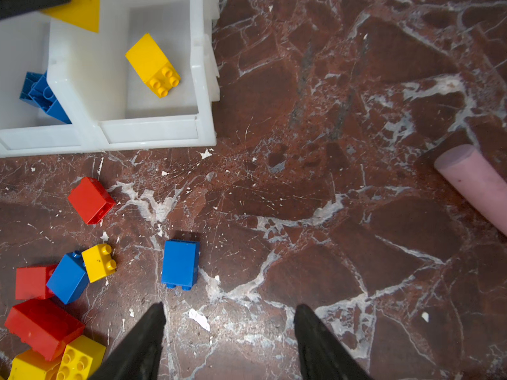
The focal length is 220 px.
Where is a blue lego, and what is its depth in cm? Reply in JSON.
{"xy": [180, 262], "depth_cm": 20.8}
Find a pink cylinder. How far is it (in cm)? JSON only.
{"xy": [461, 164], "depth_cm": 16.3}
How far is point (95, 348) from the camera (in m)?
0.22
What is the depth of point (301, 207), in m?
0.21
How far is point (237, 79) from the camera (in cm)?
23.3
